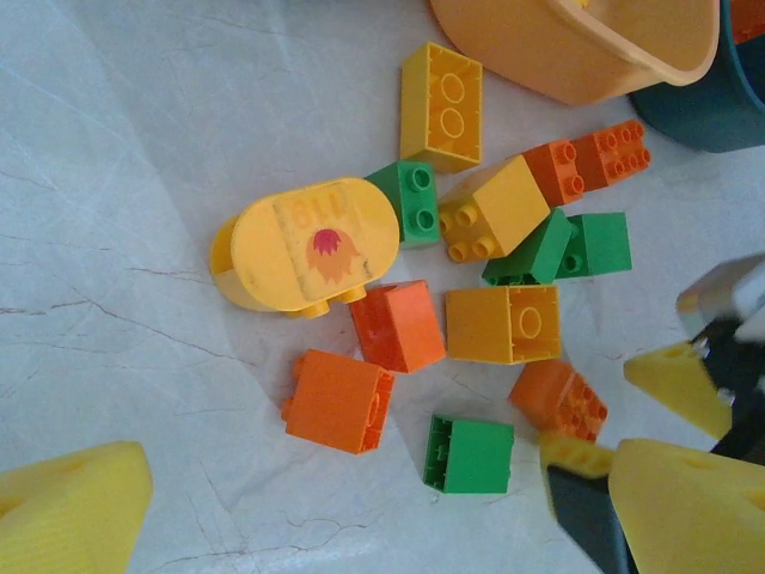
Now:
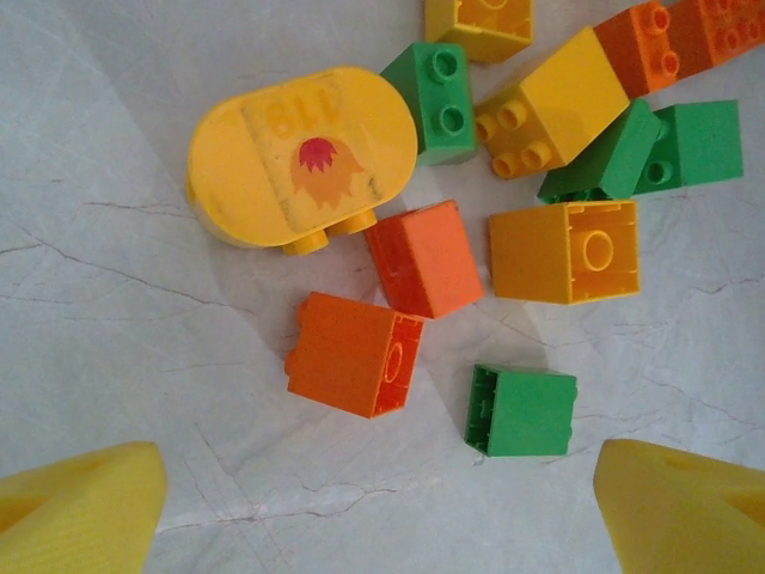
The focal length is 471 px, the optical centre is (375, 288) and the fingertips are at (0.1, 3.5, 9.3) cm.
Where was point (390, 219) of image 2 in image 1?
[374, 292]
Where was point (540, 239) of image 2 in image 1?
[487, 312]
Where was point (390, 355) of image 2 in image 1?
[372, 403]
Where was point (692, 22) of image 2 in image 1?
[591, 154]
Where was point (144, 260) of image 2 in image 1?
[170, 317]
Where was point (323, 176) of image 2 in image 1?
[330, 258]
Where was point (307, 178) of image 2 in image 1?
[319, 259]
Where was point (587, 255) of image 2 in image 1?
[522, 325]
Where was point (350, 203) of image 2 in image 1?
[349, 280]
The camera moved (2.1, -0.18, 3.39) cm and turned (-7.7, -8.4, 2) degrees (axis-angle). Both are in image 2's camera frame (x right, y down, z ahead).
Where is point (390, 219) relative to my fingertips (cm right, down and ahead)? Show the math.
Match in image 1: (374, 292)
Lens distortion: small
Without the rotation = (374, 292) rotated by (7.7, 8.4, -2) degrees = (443, 227)
Parallax in x = 443 - 390 = 53 px
Pixels from centre = 443 - 375 = 68 px
Depth = (focal length × move right - pixels from centre × move ahead) / parallax = (471 × 2.1 - 68 × 3.39) / 53 = (989.1 - 230.52) / 53 = 758.58 / 53 = 14.3 cm
Right of the camera = (x - centre x) × depth / focal length = (390 - 375) × 14.3 / 471 = 0.5 cm
Down from the camera = (y - centre y) × depth / focal length = (219 - 288) × 14.3 / 471 = -2.1 cm
Offset = (right, down, depth) - fingertips = (0.5, -2.1, 14.3) - (0.1, 3.5, 9.3) = (0.4, -5.6, 5.0) cm
Between the fingers? no
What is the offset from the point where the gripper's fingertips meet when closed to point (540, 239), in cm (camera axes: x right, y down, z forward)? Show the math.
Match in image 1: (487, 312)
Lens distortion: small
Without the rotation = (487, 312) rotated by (7.7, 8.4, -2) degrees = (563, 243)
Parallax in x = 563 - 540 = 23 px
Pixels from centre = 563 - 375 = 188 px
Depth = (focal length × move right - pixels from centre × move ahead) / parallax = (471 × 2.1 - 188 × 3.39) / 23 = (989.1 - 637.32) / 23 = 351.78 / 23 = 15.3 cm
Right of the camera = (x - centre x) × depth / focal length = (540 - 375) × 15.3 / 471 = 5.4 cm
Down from the camera = (y - centre y) × depth / focal length = (239 - 288) × 15.3 / 471 = -1.6 cm
Offset = (right, down, depth) - fingertips = (5.4, -1.6, 15.3) - (0.1, 3.5, 9.3) = (5.3, -5.1, 6.0) cm
Between the fingers? no
